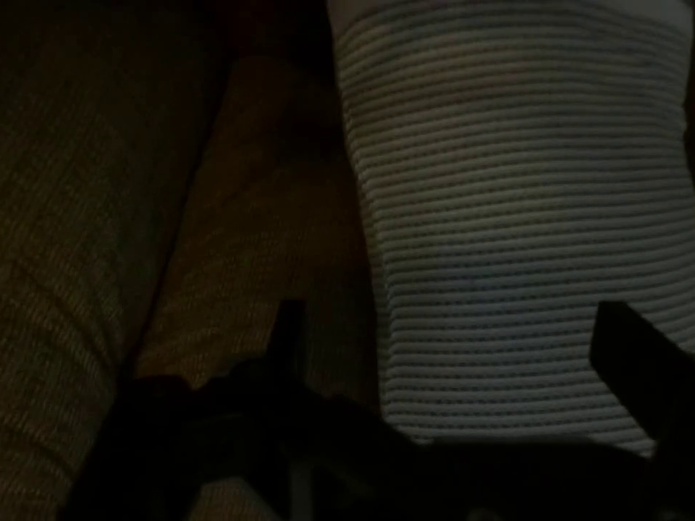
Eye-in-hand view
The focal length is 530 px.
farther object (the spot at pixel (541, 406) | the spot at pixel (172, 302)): spot at pixel (172, 302)
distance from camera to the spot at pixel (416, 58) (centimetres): 32.5
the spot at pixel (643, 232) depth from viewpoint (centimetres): 33.5
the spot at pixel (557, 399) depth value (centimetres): 29.1
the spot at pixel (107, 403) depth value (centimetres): 30.7
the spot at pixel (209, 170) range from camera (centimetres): 40.0
